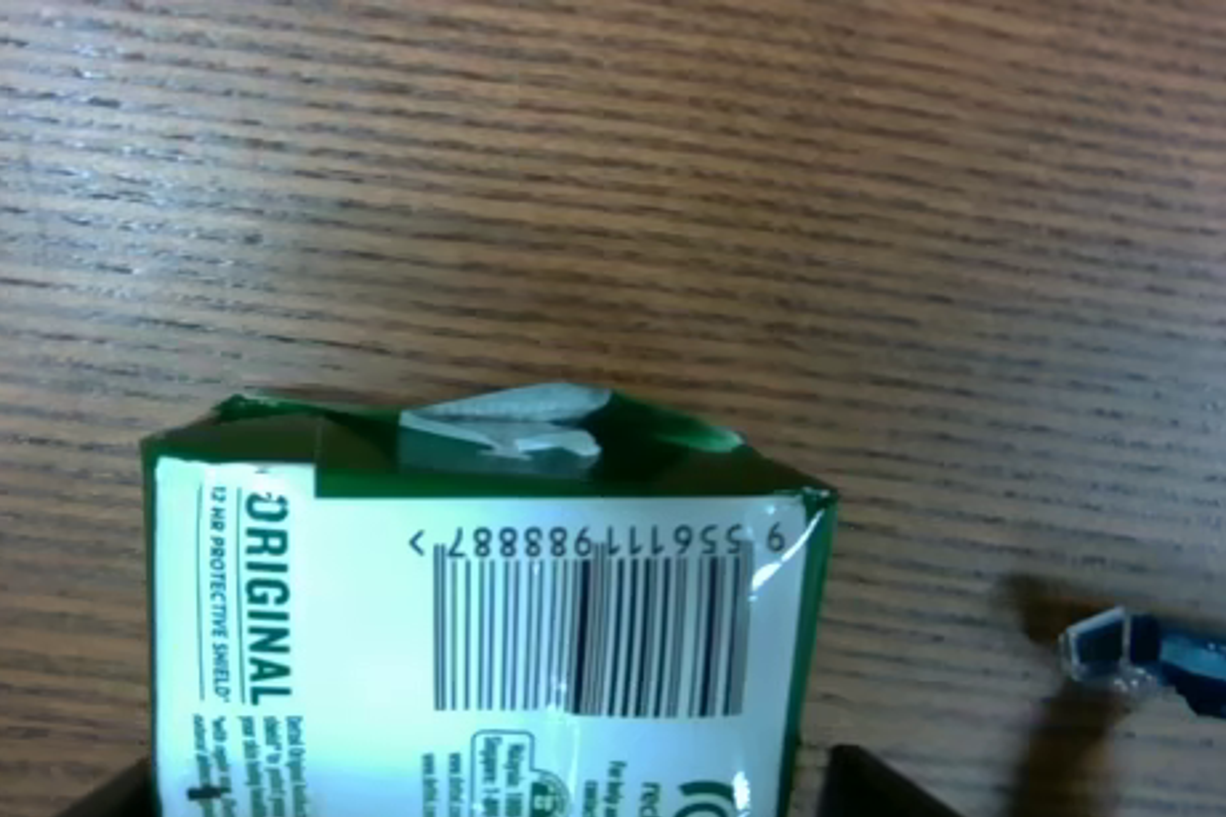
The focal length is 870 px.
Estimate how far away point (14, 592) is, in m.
0.095
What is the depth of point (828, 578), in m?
0.099
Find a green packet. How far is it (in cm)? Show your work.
Location: (485, 584)
Edge pixels: (155, 670), (804, 670)
Span in pixels = 804 - 155 = 649 px
Real span: about 4.9 cm
Distance = focal length * real span / span in pixels = 870 * 4.9 / 649 = 6.6 cm
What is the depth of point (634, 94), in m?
0.087
